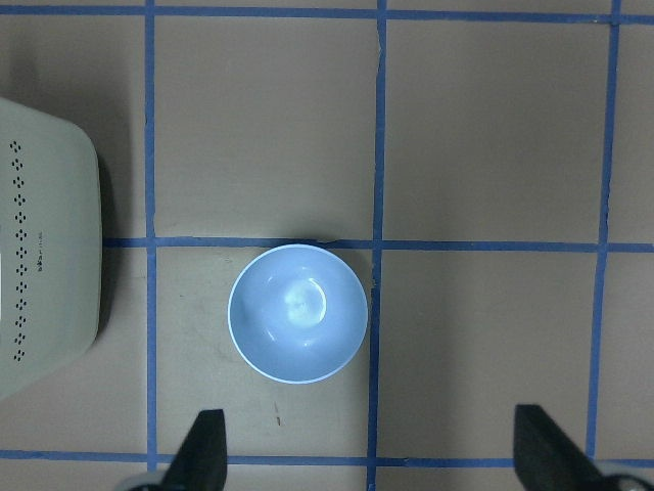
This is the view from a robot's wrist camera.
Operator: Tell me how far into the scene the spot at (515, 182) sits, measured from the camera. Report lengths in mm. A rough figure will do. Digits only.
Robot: 499
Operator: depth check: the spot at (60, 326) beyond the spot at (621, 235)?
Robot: no
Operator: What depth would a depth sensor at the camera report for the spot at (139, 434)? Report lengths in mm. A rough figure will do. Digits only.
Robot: 515
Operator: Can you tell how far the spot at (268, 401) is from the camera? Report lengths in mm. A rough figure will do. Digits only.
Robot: 516
